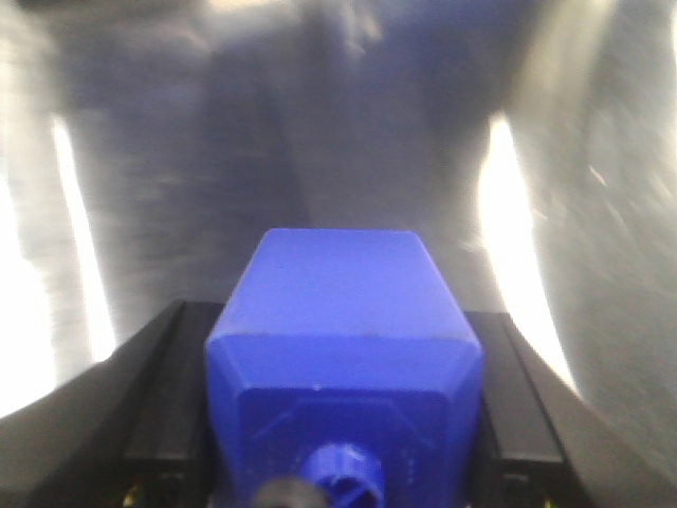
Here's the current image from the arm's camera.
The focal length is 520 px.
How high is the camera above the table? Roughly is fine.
Roughly 0.27 m.
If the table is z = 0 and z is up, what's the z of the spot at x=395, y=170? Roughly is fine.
Roughly 0.00 m.
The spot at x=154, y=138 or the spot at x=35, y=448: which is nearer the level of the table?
The spot at x=154, y=138.
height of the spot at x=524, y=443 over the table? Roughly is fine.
Roughly 0.20 m.
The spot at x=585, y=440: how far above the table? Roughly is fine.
Roughly 0.20 m.
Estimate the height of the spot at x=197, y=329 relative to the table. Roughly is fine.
Roughly 0.18 m.
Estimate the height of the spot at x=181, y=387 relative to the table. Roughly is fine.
Roughly 0.19 m.
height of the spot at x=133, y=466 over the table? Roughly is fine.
Roughly 0.19 m.
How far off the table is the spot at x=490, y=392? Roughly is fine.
Roughly 0.19 m.
